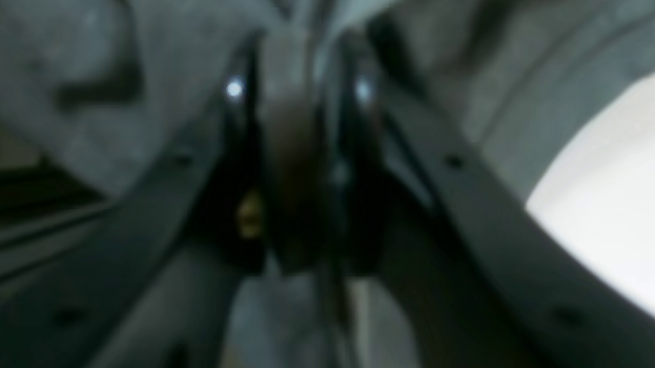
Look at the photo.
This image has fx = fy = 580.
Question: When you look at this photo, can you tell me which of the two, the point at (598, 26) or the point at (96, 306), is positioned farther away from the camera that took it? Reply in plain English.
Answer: Probably the point at (598, 26).

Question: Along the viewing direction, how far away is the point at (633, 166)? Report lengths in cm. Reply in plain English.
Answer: I'd say 18.1 cm.

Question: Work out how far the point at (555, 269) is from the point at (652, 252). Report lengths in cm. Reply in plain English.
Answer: About 14.2 cm, straight-line.

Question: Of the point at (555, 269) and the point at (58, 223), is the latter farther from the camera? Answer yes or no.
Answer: yes

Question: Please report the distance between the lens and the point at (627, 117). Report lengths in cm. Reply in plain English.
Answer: About 18.0 cm from the camera.

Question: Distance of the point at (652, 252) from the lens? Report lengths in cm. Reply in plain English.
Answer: 18.3 cm from the camera.

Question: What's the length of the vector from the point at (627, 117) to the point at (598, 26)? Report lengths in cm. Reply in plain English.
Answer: About 3.9 cm, straight-line.

